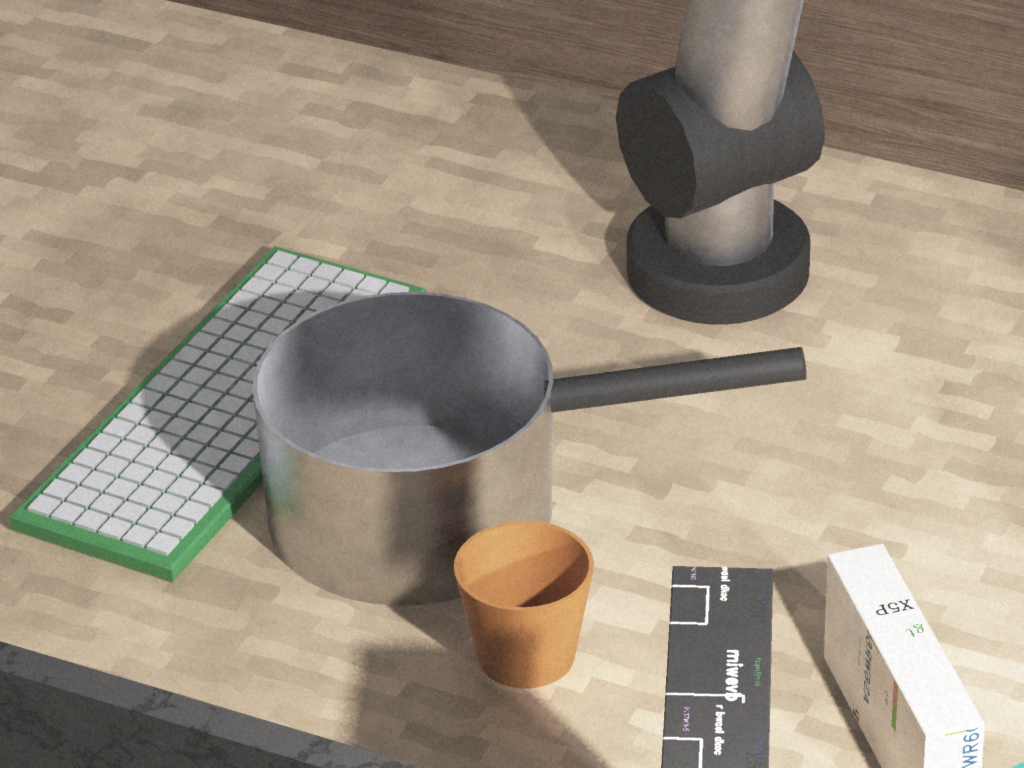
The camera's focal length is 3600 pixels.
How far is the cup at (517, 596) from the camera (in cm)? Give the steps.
Physical span ≈ 10.6 cm
Edge pixels: (499, 682), (533, 521)
Span in the image = √((533 - 499)² + (682 - 521)²) = 165 px
Distance = focal length · physical span / span in the image = 3600 · 10.6 / 165 = 231.3 cm
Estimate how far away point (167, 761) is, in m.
1.832
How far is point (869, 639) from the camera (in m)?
2.220
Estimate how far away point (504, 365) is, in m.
2.469
